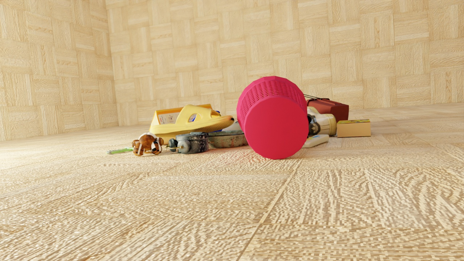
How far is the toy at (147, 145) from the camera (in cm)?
93.4
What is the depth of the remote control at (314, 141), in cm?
84.4
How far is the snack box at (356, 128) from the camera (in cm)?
98.8
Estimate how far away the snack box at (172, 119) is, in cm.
113.9
